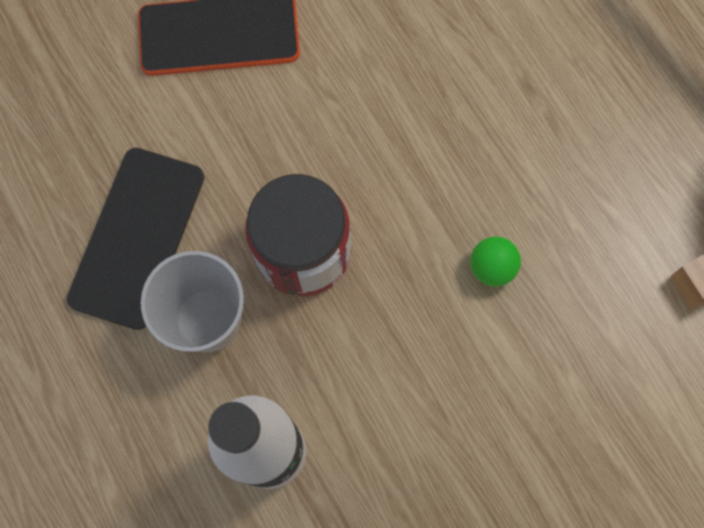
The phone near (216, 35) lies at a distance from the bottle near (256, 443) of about 44cm.
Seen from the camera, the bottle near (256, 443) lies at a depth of 61cm.
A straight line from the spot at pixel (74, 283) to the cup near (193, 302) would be 10cm long.
